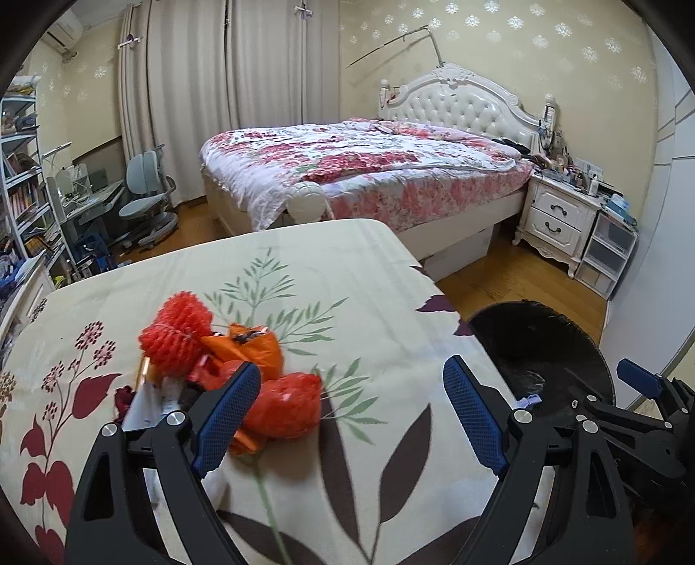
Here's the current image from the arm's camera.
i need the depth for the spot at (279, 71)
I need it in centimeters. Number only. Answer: 205.7
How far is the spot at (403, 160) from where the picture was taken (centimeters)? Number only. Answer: 83.8
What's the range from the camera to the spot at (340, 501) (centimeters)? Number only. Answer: 12.6
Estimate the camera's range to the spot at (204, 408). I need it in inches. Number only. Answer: 3.0
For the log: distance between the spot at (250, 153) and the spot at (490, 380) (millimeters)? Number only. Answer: 1235
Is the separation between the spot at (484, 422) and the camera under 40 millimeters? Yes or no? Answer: no
